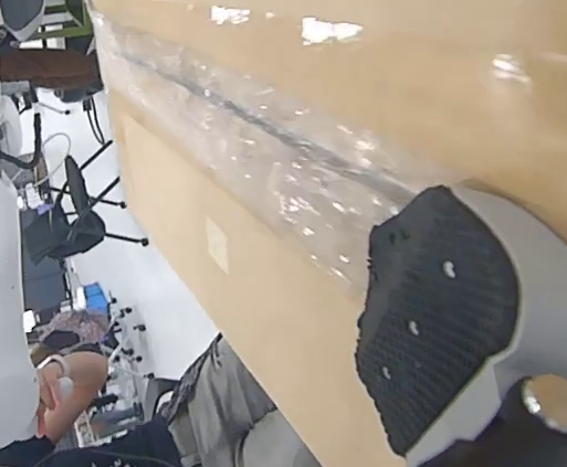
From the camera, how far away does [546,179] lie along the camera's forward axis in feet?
0.289

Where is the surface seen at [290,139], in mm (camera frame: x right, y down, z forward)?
(1, -26, 150)

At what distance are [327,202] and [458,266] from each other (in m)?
0.058

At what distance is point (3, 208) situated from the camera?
1.691 ft

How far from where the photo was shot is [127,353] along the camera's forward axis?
387.6 centimetres

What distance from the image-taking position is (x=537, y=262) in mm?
85

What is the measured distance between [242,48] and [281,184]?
4.3cm

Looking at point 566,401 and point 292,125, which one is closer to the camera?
point 566,401

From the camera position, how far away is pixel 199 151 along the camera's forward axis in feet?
0.699

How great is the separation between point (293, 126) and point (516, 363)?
8.6 cm

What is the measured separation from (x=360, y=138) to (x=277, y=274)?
0.246 ft

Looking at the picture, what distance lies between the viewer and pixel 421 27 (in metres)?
0.098

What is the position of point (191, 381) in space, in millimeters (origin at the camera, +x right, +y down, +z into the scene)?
(-188, 295, 1067)

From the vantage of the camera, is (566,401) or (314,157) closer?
(566,401)

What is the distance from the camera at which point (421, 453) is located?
9.1 cm

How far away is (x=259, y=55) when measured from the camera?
5.88 inches

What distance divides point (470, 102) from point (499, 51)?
1.1 cm

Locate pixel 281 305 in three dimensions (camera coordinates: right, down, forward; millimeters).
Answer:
(-2, 25, 192)

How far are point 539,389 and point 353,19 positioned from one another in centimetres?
7.7

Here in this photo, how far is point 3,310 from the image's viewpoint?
543 mm
